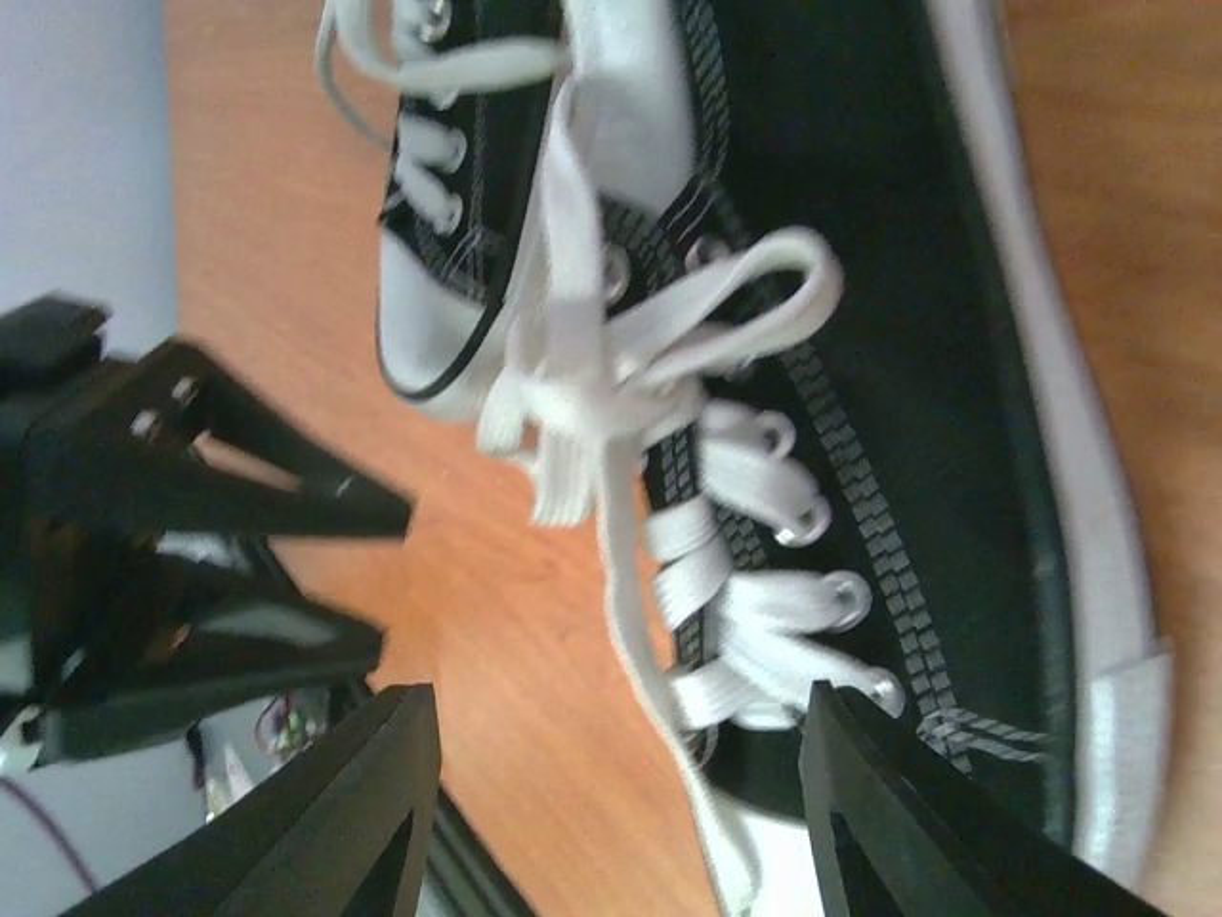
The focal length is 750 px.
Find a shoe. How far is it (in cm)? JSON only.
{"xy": [659, 151], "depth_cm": 14.7}
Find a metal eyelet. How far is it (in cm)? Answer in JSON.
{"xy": [816, 516], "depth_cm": 13.5}
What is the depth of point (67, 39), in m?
0.556
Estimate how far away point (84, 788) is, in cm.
77.5
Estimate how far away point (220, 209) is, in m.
0.508
